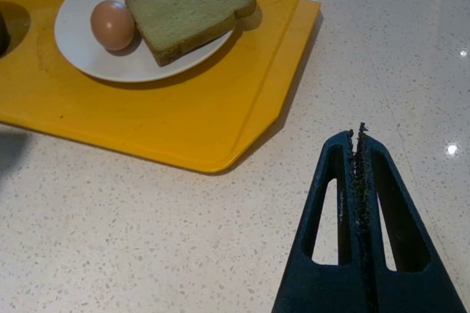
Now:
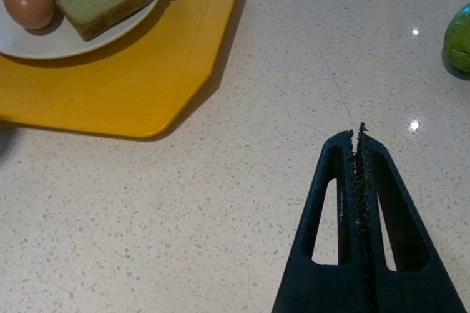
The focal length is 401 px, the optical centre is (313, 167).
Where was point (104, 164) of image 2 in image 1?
[167, 194]
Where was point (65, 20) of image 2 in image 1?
[144, 43]
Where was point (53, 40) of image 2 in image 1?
[131, 63]
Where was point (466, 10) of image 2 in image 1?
out of view
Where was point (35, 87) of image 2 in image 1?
[109, 107]
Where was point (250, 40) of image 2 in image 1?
[318, 80]
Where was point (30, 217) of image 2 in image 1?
[94, 240]
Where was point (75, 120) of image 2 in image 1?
[144, 145]
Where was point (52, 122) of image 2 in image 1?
[123, 146]
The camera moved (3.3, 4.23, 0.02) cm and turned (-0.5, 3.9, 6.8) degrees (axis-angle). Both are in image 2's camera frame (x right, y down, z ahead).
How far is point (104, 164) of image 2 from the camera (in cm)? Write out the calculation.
Same point in image 1: (167, 194)
Lens distortion: small
Corrected for the turn = (167, 194) rotated by (0.5, -3.9, -6.8) degrees = (140, 210)
Disparity in y = 210 - 164 = 46 px
Pixels from centre = 210 - 167 = 43 px
Depth = (focal length × move down - pixels from centre × move ahead) / disparity = (401 × 4.23 - 43 × 0.02) / 46 = (1696.23 - 0.86) / 46 = 1695.37 / 46 = 36.9 cm
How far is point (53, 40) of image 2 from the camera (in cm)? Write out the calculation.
Same point in image 1: (131, 63)
Lens distortion: small
Corrected for the turn = (131, 63) rotated by (0.5, -3.9, -6.8) degrees = (85, 80)
Disparity in y = 80 - 40 = 40 px
Pixels from centre = 80 - 167 = -87 px
Depth = (focal length × move down - pixels from centre × move ahead) / disparity = (401 × 4.23 - (-87) × 0.02) / 40 = (1696.23 - (-1.74)) / 40 = 1697.97 / 40 = 42.4 cm
